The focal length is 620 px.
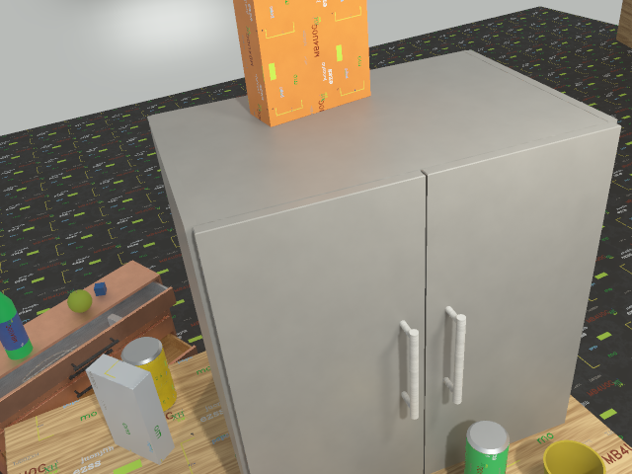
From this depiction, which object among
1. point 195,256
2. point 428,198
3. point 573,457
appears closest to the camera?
point 195,256

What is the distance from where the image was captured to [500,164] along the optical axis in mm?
662

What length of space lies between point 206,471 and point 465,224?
1.833ft

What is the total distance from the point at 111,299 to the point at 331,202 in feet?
5.716

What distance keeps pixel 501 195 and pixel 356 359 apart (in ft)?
0.824

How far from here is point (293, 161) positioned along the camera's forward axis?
2.263ft

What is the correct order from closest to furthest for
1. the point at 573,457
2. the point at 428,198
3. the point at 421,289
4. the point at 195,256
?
the point at 195,256 → the point at 428,198 → the point at 421,289 → the point at 573,457

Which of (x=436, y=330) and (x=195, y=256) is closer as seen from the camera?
(x=195, y=256)

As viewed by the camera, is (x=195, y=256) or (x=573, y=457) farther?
(x=573, y=457)

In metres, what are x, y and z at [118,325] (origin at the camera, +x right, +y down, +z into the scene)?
(-0.658, 0.295, 2.088)

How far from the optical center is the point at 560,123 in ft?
2.327

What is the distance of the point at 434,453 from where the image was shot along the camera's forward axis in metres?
0.885

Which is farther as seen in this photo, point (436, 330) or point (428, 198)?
point (436, 330)

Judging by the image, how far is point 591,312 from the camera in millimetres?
2538

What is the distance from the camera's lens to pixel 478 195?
2.207 feet

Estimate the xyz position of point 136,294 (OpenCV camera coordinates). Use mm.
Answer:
(-667, 215, 2324)

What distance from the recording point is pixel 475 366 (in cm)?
81.8

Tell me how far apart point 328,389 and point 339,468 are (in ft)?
0.495

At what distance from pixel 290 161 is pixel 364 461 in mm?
424

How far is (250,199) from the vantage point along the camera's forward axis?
2.052ft

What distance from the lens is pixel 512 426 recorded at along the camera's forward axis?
0.915m

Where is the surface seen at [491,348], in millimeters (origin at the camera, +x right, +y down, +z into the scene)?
(227, 144, 810)

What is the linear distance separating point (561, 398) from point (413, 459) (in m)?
0.243
